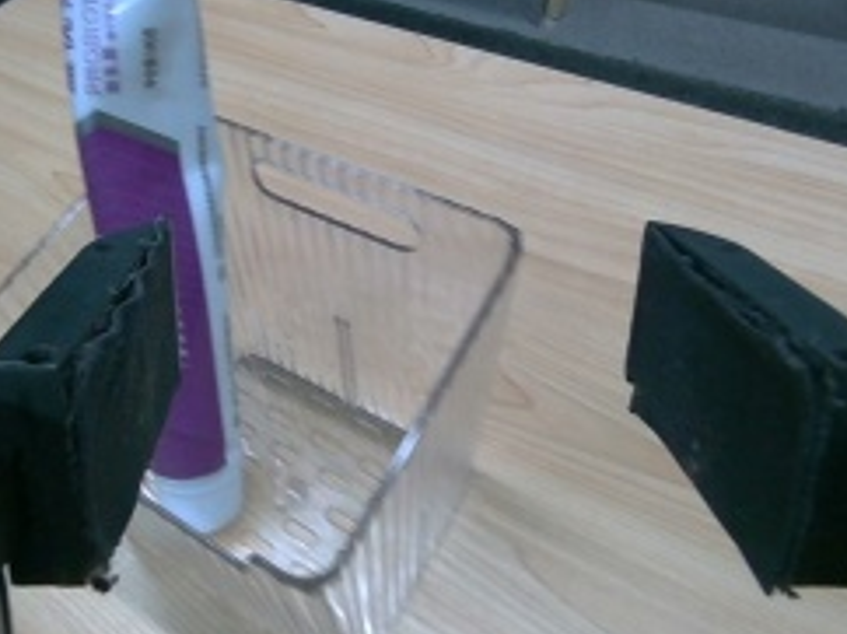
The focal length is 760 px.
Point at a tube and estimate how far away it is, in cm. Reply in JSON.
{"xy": [141, 173], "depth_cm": 19.7}
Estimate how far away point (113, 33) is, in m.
0.18
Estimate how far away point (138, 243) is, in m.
0.09
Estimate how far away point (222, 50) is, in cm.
44.2
